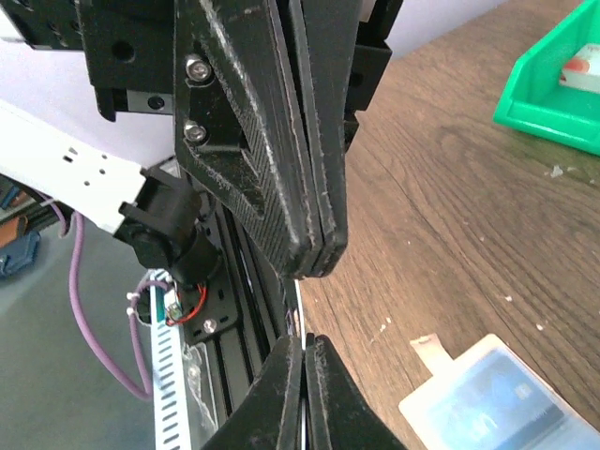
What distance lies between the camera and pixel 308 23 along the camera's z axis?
0.279 ft

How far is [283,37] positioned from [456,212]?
1.213ft

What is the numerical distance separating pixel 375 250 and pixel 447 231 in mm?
80

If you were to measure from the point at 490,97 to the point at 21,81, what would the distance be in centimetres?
67.9

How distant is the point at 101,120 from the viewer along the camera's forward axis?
618 millimetres

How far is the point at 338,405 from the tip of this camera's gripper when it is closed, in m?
0.036

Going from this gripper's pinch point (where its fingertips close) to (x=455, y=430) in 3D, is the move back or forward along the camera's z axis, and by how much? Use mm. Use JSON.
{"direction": "forward", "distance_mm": 189}

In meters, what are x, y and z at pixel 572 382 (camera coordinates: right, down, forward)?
(0.211, 0.122, 0.278)

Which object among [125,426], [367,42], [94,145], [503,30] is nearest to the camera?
[367,42]

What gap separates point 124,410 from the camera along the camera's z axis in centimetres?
39.9

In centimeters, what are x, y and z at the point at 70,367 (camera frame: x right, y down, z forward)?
(-29.1, 18.2, 46.2)

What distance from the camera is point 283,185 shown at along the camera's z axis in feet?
0.243

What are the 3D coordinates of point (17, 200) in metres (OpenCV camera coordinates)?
(-0.619, -0.055, 0.797)

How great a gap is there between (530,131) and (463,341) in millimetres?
255

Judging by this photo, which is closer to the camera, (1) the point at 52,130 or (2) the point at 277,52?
(2) the point at 277,52

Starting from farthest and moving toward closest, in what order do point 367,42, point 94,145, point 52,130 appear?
point 94,145 → point 52,130 → point 367,42

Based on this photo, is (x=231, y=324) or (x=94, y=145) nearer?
(x=231, y=324)

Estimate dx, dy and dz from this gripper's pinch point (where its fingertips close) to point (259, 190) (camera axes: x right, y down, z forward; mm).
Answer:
(-12, -43, 1)

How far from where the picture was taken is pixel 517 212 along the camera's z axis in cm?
37.9

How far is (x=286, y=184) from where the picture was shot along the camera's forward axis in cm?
7.4

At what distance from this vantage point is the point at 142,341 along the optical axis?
0.447 m

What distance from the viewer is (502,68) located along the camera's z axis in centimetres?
51.9

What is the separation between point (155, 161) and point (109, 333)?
34.9 cm

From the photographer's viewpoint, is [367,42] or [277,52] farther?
[367,42]

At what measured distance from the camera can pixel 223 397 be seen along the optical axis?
366mm

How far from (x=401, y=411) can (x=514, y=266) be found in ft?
0.563

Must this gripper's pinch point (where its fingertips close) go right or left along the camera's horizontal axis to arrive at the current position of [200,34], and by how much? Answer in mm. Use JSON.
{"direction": "left", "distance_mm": 24}
